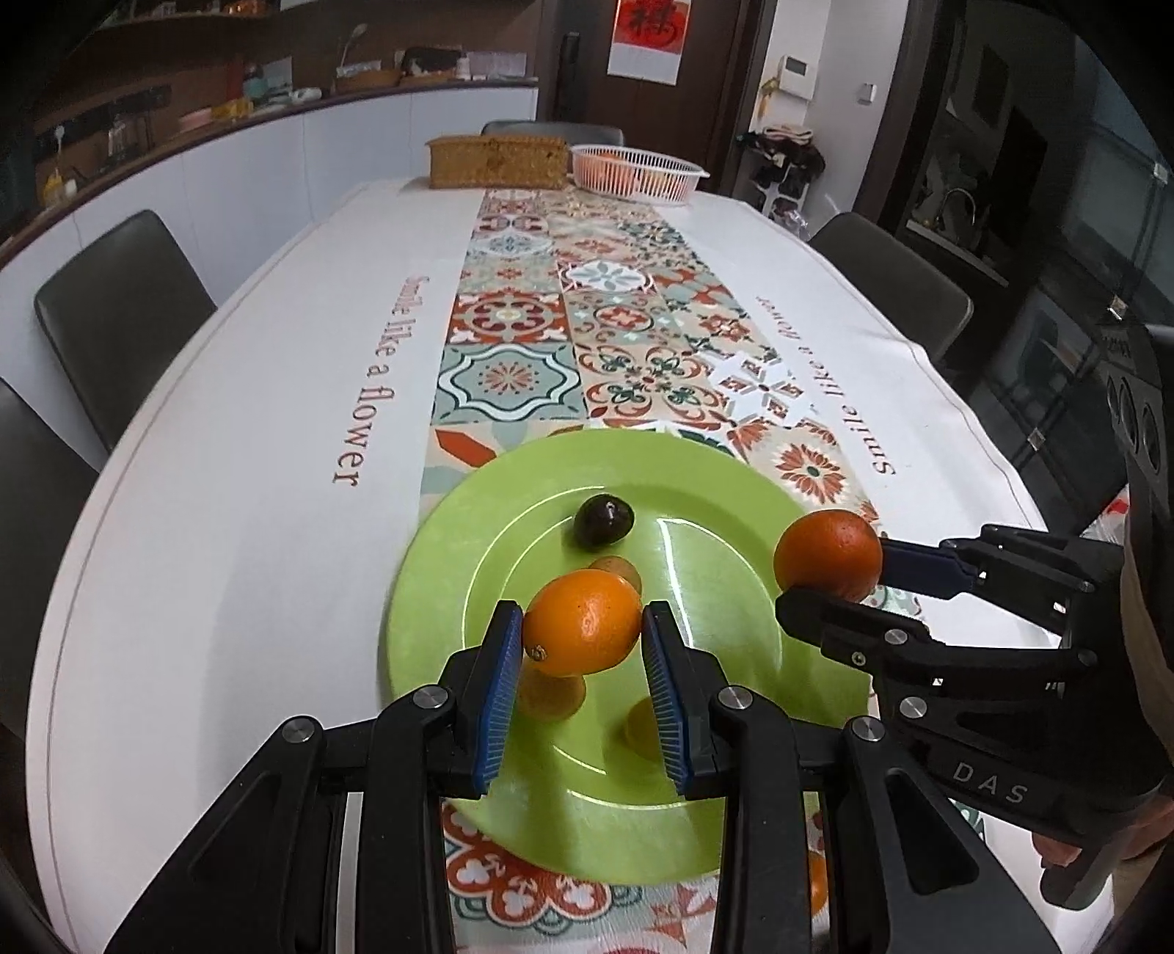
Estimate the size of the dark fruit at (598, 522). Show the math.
Real size ≈ 3.0 cm
Edges: (572, 535), (629, 507)
Size in the image = √((629 - 572)² + (535 - 507)²) = 64 px
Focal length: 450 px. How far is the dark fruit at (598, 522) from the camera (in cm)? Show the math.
Depth = focal length · real size / size in the image = 450 · 3.0 / 64 = 21.1 cm
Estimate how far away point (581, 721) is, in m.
0.166
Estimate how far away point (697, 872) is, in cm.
11.7
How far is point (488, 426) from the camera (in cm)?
27.2
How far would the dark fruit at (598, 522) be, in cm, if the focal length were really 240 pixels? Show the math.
Depth = focal length · real size / size in the image = 240 · 3.0 / 64 = 11.2 cm
